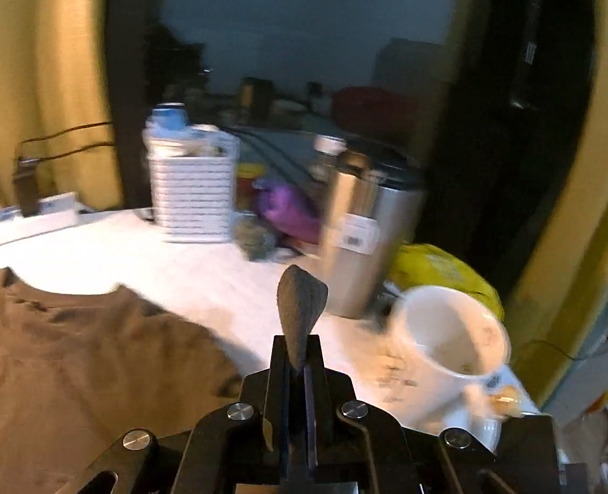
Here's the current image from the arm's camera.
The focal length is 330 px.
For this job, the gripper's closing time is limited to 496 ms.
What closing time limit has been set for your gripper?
496 ms

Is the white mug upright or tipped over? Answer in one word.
Upright

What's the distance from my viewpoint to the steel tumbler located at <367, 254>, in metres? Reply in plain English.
That's 0.267m.

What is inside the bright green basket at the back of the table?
The basket is white, not green; it holds bottles or containers.

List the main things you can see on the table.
Brown shirt, white basket, metal tumbler, white mug, yellow packet, purple item

